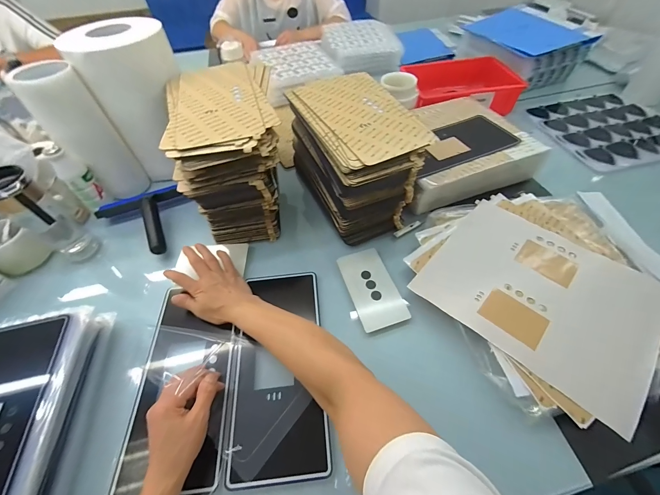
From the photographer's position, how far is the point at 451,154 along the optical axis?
57.8 cm

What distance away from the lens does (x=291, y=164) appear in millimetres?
699

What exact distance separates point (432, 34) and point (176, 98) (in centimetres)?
116.0

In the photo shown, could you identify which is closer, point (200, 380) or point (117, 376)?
point (200, 380)

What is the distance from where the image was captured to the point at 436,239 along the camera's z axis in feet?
1.673

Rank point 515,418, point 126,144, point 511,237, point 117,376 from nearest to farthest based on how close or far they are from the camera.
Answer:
1. point 515,418
2. point 117,376
3. point 511,237
4. point 126,144

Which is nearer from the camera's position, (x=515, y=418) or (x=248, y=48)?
(x=515, y=418)

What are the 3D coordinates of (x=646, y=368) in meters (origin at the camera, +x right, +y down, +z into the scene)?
(0.415, 0.159, 0.365)

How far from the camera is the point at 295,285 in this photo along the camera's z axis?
64.8 centimetres

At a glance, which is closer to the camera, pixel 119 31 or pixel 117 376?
pixel 117 376

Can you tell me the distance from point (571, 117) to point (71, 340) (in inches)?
46.47

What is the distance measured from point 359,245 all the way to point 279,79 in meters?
0.589

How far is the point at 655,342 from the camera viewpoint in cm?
38.4

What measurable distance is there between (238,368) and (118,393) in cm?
18.5

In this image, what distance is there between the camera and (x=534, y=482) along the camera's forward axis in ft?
1.054

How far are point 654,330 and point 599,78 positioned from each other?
0.965 metres

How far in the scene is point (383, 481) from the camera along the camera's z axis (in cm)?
20.4

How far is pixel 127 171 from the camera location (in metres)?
0.634

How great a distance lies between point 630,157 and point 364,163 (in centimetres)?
69.2

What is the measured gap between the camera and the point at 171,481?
296 mm

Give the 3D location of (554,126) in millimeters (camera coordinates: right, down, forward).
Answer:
(602, -326, 749)

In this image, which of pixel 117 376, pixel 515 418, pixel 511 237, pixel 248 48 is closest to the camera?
pixel 515 418

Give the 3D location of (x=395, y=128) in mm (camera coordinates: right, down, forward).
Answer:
(108, -195, 457)
